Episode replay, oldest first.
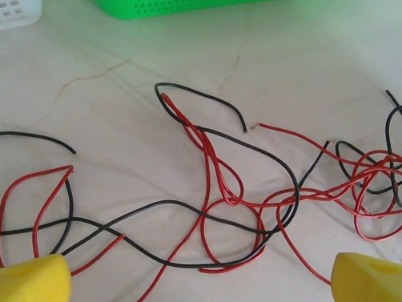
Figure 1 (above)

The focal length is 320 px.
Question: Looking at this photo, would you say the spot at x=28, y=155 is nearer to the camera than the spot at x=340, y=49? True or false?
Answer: True.

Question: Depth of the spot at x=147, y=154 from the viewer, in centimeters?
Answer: 30.1

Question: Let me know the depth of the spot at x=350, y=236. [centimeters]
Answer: 31.3

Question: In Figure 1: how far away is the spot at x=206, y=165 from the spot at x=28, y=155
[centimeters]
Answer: 16.4

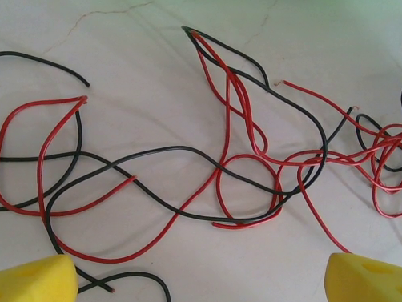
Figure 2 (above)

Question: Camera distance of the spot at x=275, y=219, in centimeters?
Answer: 27.3

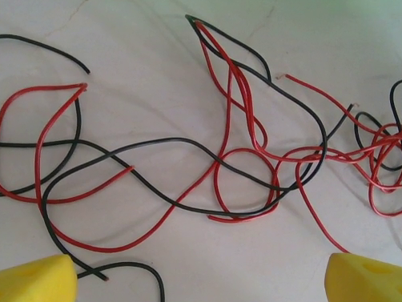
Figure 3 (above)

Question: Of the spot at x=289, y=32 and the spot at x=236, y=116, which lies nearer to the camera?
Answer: spot at x=236, y=116

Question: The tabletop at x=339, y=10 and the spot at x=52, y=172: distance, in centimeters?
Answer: 35.2

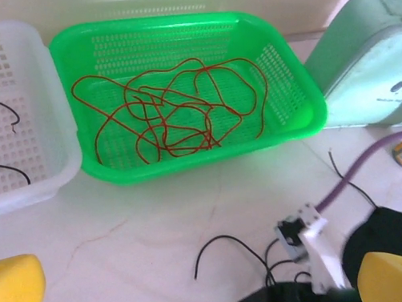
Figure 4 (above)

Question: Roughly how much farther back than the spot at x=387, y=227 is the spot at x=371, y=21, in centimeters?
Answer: 22.2

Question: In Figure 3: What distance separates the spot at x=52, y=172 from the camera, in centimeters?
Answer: 23.1

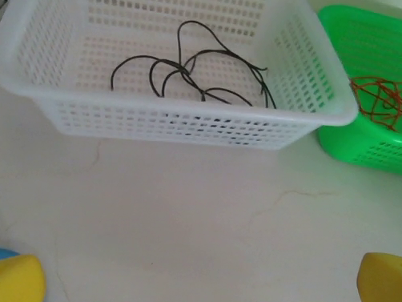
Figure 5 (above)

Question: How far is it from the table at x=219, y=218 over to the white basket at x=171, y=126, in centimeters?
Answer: 10.9

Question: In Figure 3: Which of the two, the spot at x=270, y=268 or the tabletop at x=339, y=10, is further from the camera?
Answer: tabletop at x=339, y=10

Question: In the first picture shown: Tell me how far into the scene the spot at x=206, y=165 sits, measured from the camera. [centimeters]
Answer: 30.9

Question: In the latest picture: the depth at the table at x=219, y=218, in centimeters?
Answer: 33.3

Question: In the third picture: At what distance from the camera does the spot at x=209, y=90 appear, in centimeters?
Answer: 28.9

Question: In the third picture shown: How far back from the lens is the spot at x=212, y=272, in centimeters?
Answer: 24.7

